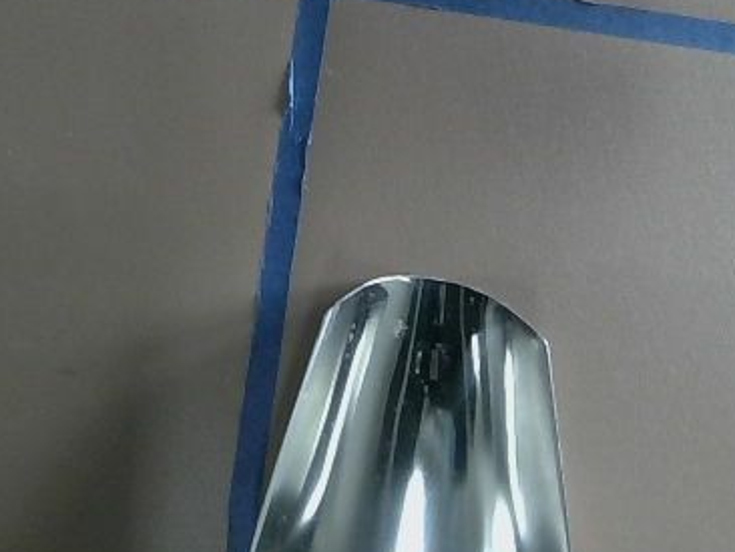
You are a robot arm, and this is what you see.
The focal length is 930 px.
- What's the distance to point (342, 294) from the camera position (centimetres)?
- 30.5 centimetres
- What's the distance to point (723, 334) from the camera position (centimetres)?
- 31.7 centimetres
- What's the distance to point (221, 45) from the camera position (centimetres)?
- 29.5 centimetres
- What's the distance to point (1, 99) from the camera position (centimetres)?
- 29.1 centimetres
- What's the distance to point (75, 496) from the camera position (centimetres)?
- 30.5 centimetres
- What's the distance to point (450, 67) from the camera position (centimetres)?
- 30.1 centimetres
